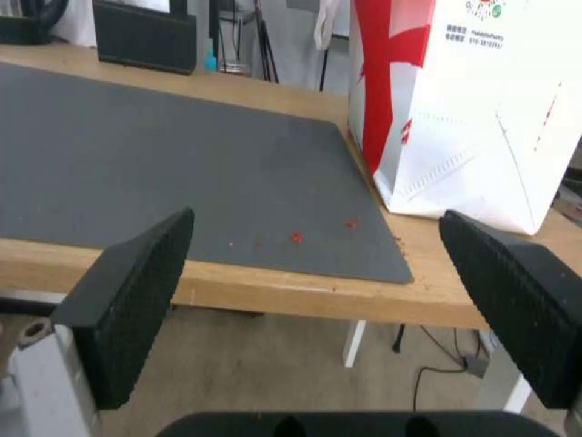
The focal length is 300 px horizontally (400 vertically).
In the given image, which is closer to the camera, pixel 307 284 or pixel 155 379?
pixel 307 284

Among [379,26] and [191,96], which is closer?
[379,26]

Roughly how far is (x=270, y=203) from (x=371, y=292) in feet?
0.435

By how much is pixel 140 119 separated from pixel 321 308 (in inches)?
14.03

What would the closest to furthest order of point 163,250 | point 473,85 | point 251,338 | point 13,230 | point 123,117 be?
point 163,250 < point 13,230 < point 473,85 < point 123,117 < point 251,338

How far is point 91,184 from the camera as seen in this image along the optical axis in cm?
28.9

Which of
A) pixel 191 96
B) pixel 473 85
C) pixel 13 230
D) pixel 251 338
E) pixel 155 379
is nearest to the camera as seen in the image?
pixel 13 230

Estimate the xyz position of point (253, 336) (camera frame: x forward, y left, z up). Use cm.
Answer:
(125.3, 17.3, -37.2)

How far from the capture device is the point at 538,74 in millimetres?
299

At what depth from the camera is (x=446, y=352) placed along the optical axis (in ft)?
4.665

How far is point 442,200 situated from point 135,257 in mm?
344

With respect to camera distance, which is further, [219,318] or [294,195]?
[219,318]

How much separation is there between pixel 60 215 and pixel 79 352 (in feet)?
0.789

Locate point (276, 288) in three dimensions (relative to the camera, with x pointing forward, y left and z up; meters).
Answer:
(0.231, 0.013, -0.040)

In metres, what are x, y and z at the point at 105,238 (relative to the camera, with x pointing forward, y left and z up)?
(0.237, 0.153, -0.011)

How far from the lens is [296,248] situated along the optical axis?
0.269 metres

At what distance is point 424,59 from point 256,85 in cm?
52.4

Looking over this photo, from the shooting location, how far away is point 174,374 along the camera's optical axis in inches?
42.01

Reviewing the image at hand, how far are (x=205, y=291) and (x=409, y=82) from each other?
260mm

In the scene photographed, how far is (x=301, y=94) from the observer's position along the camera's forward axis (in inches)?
30.45

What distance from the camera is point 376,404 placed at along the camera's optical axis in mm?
1139

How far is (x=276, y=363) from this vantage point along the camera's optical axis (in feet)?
3.885

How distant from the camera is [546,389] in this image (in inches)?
2.87
